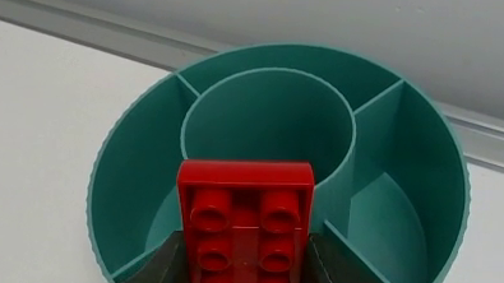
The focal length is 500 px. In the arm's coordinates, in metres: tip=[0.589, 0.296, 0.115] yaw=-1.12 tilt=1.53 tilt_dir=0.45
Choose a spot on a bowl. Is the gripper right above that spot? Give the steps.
Bowl: pixel (420, 171)
Spot straight below the gripper: (247, 248)
Error right in the picture ≈ 0.073 m
Error up in the picture ≈ 0.069 m
Picture right, in the arm's axes = (cos(yaw), sin(yaw)) = (cos(-1.12), sin(-1.12)) = (0.436, -0.900)
Picture up, in the arm's axes = (-sin(yaw), cos(yaw)) = (0.900, 0.436)
Move = error right × picture right + error up × picture up = 0.073 × (0.436, -0.900) + 0.069 × (0.900, 0.436) = (0.094, -0.036) m
Goal = tip + move = (0.589, 0.296) + (0.094, -0.036) = (0.683, 0.260) m
Distance to move = √(0.094² + (-0.036)²) = 0.101 m
Lined up (within 0.02 m)? 0.101 ≥ 0.02, so no
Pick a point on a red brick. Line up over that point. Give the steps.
Red brick: pixel (245, 265)
Spot straight below the gripper: (247, 248)
Error right in the picture ≈ 0.001 m
Error up in the picture ≈ -0.010 m
Picture right, in the arm's axes = (cos(yaw), sin(yaw)) = (cos(-1.12), sin(-1.12)) = (0.436, -0.900)
Picture up, in the arm's axes = (-sin(yaw), cos(yaw)) = (0.900, 0.436)
Move = error right × picture right + error up × picture up = 0.001 × (0.436, -0.900) + (-0.010) × (0.900, 0.436) = (-0.009, -0.005) m
Goal = tip + move = (0.589, 0.296) + (-0.009, -0.005) = (0.580, 0.291) m
Distance to move = √((-0.009)² + (-0.005)²) = 0.010 m
Already lined up (within 0.02 m)? 0.010 < 0.02, so yes
